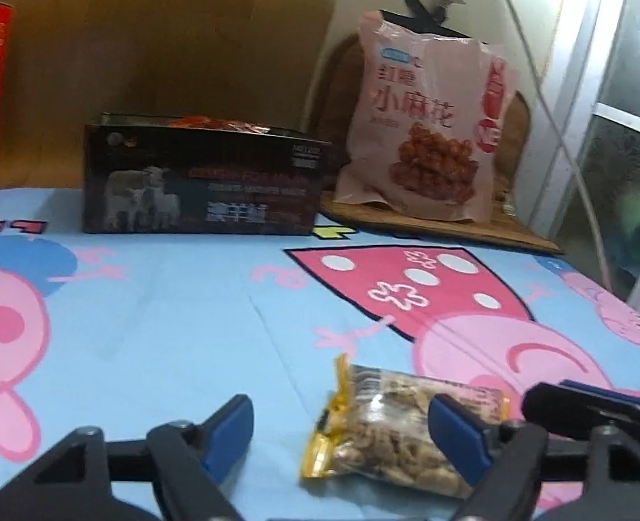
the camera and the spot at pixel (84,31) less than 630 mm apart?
yes
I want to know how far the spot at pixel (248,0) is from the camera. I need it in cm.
approx. 39.4 cm
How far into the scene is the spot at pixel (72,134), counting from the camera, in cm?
approx. 39.9 cm
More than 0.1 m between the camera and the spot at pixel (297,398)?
yes
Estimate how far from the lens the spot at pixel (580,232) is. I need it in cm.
approx. 62.3 cm
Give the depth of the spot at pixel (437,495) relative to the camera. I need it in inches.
approx. 5.8 in
